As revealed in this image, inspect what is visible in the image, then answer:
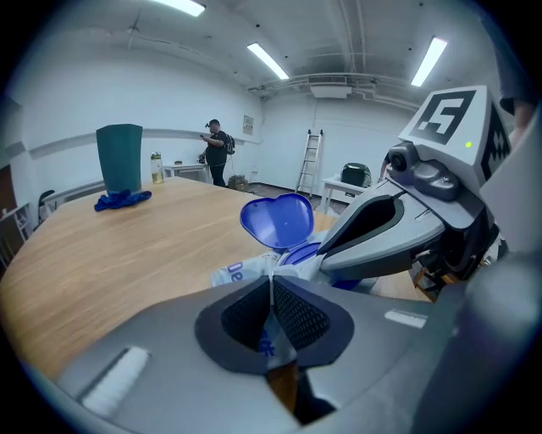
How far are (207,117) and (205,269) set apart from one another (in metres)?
3.407

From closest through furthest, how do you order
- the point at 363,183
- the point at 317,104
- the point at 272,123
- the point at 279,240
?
the point at 279,240
the point at 363,183
the point at 317,104
the point at 272,123

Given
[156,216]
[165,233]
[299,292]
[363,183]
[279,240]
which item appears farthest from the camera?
[363,183]

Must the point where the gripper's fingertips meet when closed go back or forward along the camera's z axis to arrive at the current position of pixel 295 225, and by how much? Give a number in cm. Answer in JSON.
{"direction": "forward", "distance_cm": 5.8}

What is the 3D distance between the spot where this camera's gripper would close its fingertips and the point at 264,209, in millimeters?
83

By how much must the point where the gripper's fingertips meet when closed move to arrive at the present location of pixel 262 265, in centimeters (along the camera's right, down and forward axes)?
(-1.5, -0.2, 1.0)

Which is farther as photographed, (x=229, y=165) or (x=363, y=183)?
(x=229, y=165)

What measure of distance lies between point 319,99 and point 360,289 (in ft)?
14.049

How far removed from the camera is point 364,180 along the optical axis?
1.136m

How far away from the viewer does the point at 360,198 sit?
11.6cm

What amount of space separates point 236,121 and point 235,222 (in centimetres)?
383.5

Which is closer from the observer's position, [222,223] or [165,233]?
[165,233]

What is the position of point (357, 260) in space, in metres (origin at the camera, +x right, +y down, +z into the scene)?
(0.059, 0.032, 0.073)

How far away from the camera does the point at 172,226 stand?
21.4cm

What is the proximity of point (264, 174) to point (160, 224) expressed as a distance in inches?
165.97

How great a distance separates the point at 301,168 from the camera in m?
3.406

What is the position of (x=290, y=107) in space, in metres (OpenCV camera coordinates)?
(0.642, -3.151, 3.140)

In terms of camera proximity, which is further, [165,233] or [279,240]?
[165,233]

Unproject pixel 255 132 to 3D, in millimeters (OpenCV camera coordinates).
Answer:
(-450, -2592, 3713)

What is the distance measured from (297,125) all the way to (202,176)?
9.690 feet

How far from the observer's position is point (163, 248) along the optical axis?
156mm

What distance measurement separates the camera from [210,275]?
13.1 cm

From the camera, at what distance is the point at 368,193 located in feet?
0.361

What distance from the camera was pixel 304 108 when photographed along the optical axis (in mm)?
2972

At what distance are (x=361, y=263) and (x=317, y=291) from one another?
3.5 cm

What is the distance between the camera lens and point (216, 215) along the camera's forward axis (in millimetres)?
279

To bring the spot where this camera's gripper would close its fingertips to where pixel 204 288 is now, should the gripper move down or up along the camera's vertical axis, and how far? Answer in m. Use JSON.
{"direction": "down", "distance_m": 0.026}
